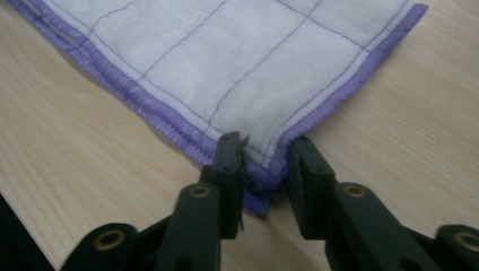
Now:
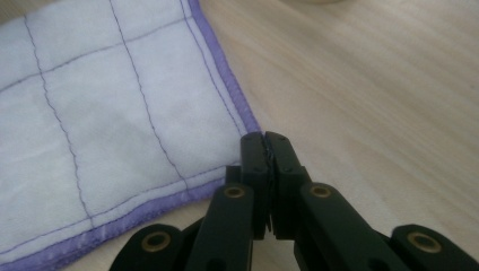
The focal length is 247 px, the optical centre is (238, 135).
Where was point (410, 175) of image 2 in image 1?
out of view
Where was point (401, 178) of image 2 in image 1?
out of view
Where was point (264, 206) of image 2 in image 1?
on the gripper
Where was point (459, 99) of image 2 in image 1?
out of view
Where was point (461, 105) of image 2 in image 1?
out of view
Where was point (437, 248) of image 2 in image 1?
on the gripper
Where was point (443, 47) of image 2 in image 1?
out of view
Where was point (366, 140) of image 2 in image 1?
out of view
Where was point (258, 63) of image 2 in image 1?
out of view
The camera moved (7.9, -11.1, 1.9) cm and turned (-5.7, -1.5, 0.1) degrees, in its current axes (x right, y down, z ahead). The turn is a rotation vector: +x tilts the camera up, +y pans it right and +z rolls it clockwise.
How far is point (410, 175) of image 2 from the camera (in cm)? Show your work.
In image 1: out of view, so can't triangulate
Depth by eye ~ 11.5 cm
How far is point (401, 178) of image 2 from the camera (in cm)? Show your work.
In image 1: out of view, so can't triangulate
Depth by eye ~ 11.5 cm
